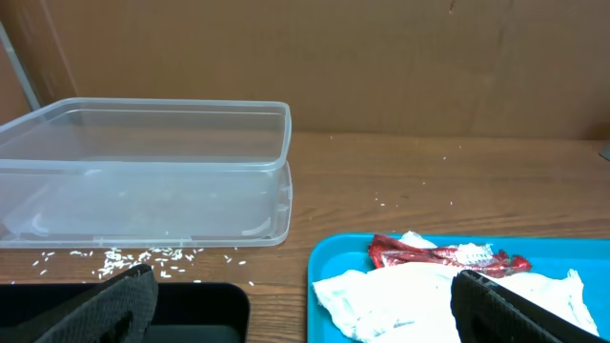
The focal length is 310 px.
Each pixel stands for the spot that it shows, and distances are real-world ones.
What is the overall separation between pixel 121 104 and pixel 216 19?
0.667 ft

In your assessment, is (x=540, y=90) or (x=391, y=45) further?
(x=540, y=90)

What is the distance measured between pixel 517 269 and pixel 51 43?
73.1cm

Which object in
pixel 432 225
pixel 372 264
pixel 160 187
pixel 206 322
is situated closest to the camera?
pixel 206 322

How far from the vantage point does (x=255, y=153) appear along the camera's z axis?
45.8cm

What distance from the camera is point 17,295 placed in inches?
9.18

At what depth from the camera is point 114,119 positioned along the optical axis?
0.43m

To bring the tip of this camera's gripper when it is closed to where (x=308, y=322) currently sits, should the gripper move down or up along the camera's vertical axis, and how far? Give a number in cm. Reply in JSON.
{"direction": "down", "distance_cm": 8.5}

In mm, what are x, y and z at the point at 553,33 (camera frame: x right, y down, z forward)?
(421, -237, 522)

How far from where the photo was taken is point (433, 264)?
278 millimetres

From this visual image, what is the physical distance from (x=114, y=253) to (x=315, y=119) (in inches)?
15.60

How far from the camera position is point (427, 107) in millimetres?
585

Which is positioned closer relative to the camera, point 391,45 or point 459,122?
point 391,45

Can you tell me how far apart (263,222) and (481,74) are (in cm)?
48.6

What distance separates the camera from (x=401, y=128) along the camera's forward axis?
60.6 cm

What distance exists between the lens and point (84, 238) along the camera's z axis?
32.6 centimetres

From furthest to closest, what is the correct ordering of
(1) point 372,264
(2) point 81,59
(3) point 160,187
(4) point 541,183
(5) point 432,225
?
(2) point 81,59 → (4) point 541,183 → (5) point 432,225 → (1) point 372,264 → (3) point 160,187

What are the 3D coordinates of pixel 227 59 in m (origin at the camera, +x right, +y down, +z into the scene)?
(-0.136, -0.195, 0.531)

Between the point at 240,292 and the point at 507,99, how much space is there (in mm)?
598

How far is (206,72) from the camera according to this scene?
0.54m

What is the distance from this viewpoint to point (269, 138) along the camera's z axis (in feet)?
1.44

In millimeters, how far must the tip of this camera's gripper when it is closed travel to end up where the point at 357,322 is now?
178

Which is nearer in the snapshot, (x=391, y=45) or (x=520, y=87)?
(x=391, y=45)

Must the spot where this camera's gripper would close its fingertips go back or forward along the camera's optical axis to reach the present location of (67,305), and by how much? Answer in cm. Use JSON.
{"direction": "back", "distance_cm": 2.9}

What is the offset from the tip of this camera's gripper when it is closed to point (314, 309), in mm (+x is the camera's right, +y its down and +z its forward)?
(7, 80, 163)

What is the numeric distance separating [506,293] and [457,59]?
561 mm

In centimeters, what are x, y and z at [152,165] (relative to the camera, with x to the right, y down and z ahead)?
(-13.6, -0.6, 27.2)
